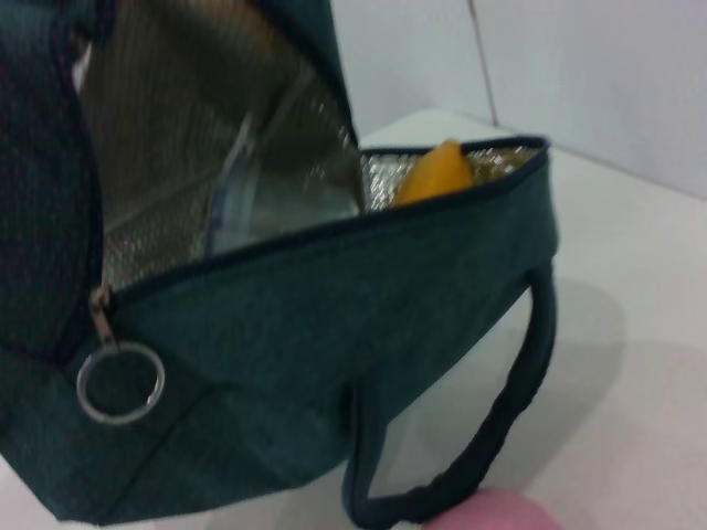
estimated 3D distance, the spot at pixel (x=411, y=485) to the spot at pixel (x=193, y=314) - 17.0cm
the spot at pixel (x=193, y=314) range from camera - 22.6cm
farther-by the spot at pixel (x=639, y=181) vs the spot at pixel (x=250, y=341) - 27.4cm
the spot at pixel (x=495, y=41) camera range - 55.9cm
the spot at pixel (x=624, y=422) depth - 33.9cm
